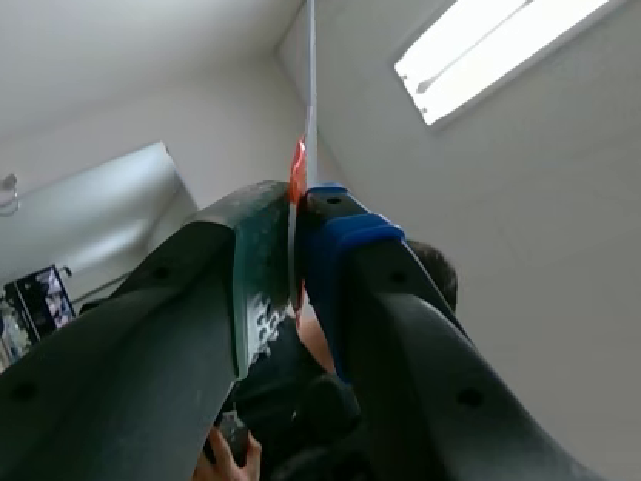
Of the pair pixel (90, 196) and pixel (176, 36), the one farther out is pixel (90, 196).
Taking pixel (629, 16) as the reference, pixel (513, 275) is farther away by 0.75 m.
A straight line from pixel (629, 16) to pixel (409, 196) would be 1.16 m long.
Seen from the camera, pixel (409, 196) lies at a depth of 2.27 m.
Pixel (119, 73) has a depth from the camera of 2.16 m.
Relative to the camera, pixel (259, 19) sits at a depth of 2.22 m.
Going straight from pixel (90, 196) to pixel (513, 275) covers 1.71 m.
